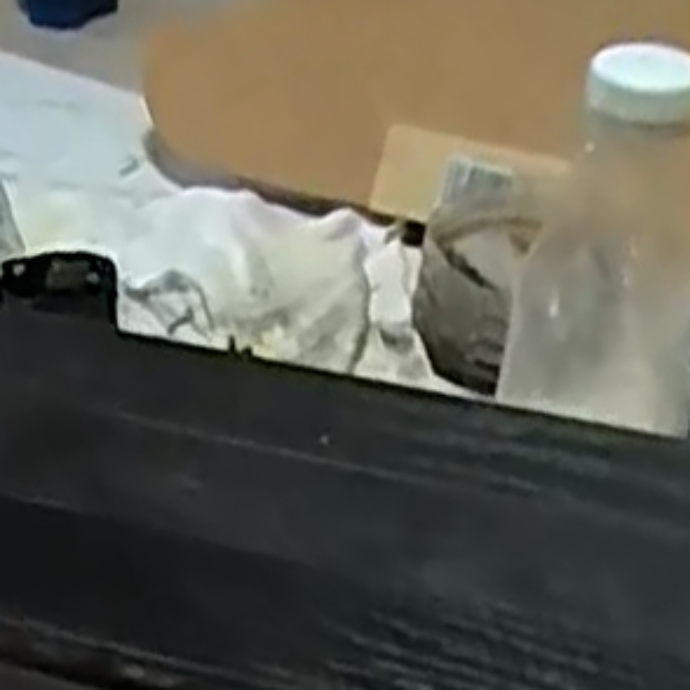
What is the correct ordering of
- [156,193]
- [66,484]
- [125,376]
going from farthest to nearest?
1. [156,193]
2. [125,376]
3. [66,484]

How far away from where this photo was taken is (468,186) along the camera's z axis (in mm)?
900

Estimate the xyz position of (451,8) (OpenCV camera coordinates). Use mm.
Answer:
(66, -211, 1063)

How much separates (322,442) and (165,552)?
6.8cm

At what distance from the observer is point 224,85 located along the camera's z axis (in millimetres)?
1039

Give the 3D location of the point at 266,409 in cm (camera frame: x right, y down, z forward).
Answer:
(-2.5, 2.1, 53.4)

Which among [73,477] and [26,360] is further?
[26,360]

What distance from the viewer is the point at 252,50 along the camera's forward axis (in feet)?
3.432

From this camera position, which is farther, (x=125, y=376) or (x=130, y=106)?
(x=130, y=106)

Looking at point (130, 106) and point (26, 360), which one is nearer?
point (26, 360)

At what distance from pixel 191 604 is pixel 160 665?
0.078 ft

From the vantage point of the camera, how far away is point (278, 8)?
1052 mm

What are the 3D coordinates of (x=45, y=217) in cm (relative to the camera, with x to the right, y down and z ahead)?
(-17.9, -7.7, 98.1)

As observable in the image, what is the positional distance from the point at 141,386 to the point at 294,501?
8.1 cm

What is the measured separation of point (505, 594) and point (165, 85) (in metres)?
0.655

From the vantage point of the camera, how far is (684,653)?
0.445 meters

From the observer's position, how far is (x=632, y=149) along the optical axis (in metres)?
0.616

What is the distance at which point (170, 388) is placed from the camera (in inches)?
21.39

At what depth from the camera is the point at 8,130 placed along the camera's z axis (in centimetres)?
103.1

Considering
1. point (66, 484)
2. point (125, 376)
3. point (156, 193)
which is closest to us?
point (66, 484)

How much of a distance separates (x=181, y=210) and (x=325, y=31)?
17.0 cm

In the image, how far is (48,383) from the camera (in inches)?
21.62

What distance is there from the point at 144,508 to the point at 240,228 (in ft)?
1.518
